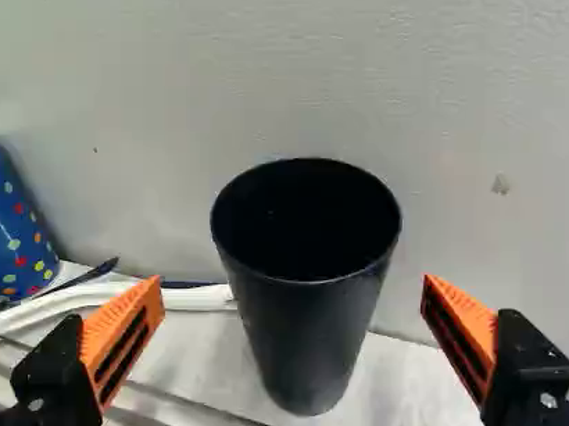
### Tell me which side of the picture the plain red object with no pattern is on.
The object at the left edge is actually blue with colorful dots, not plain red.

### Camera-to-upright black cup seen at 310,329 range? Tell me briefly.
Around 14.7 cm.

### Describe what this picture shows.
A black, tapered cup stands upright on a pale surface against a whitish wall, between two orange-and-black gripper fingers, with a white cable-like strip and part of a blue dotted object at the left.

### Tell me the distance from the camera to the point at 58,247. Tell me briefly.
It's roughly 36.5 cm from the lens.

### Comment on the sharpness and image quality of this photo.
The photo is somewhat soft and low in resolution, but the main shapes are still clear.

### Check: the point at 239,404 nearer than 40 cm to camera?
yes

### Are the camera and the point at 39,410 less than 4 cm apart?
no

